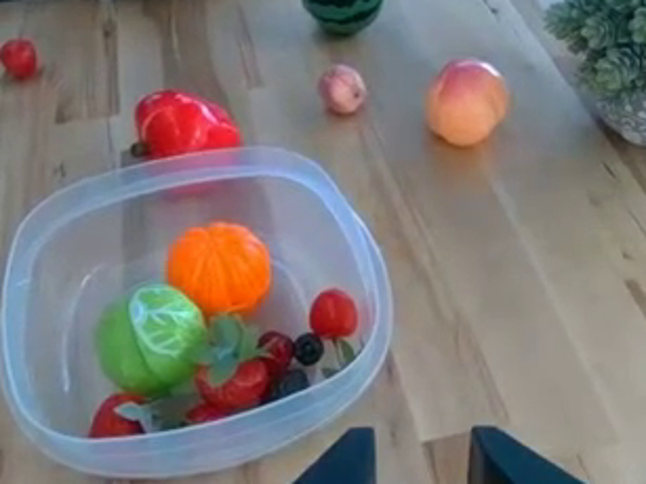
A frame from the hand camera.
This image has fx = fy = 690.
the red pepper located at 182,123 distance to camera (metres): 0.389
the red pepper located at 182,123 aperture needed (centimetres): 5.3
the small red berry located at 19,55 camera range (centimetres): 48.7
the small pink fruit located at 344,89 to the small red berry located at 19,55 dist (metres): 0.239
